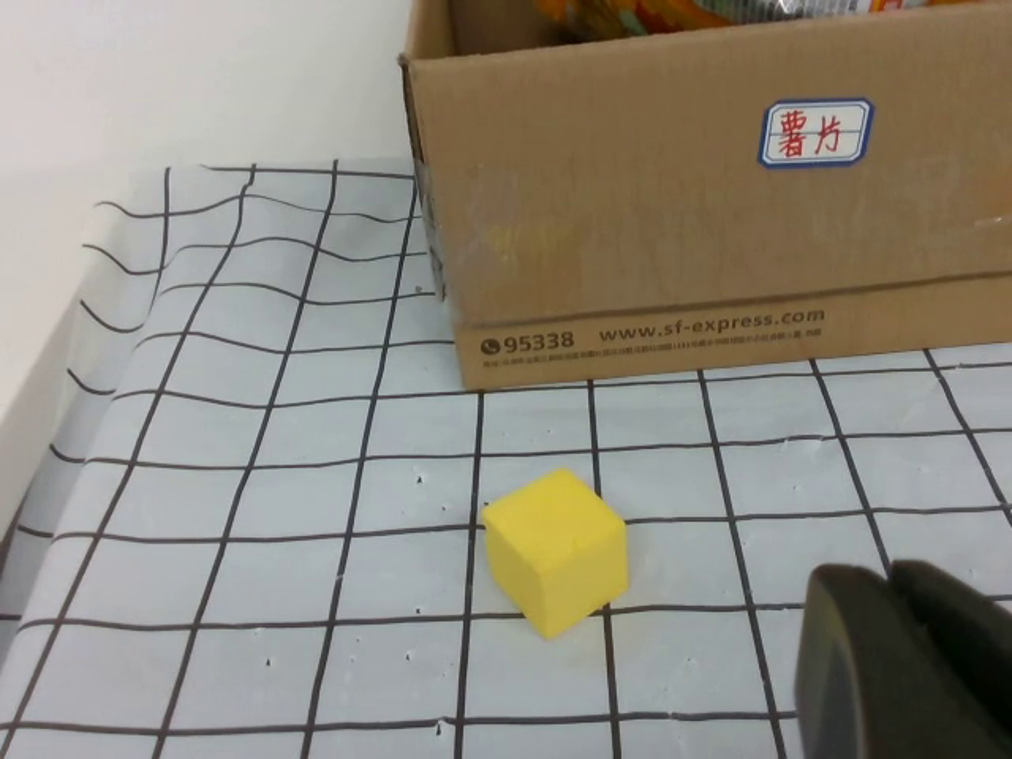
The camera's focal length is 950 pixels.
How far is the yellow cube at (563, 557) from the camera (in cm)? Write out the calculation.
Actual span ≈ 4.6 cm
Endpoints: (520, 489), (596, 609)
Span in the image = sqrt((596 - 520)^2 + (609 - 489)^2) = 142 px
Distance = focal length * actual span / span in the image = 950 * 4.6 / 142 = 30.8 cm
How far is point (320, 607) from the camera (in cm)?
32.0
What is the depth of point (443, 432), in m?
0.386
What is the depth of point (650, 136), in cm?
33.3
